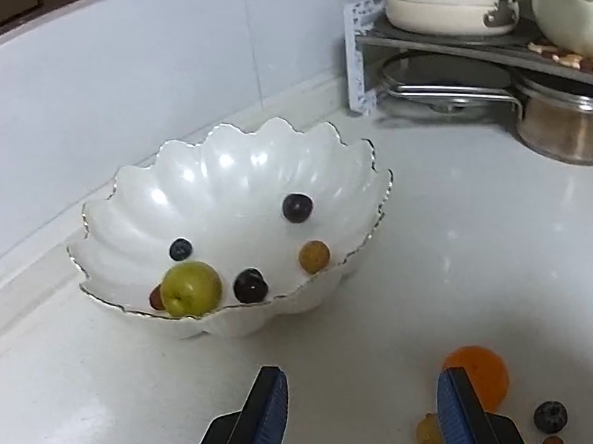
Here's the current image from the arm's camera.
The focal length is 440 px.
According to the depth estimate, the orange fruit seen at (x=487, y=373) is 259 mm from the camera.
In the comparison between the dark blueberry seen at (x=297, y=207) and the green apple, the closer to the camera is the green apple.
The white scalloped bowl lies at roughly 410 mm from the camera.
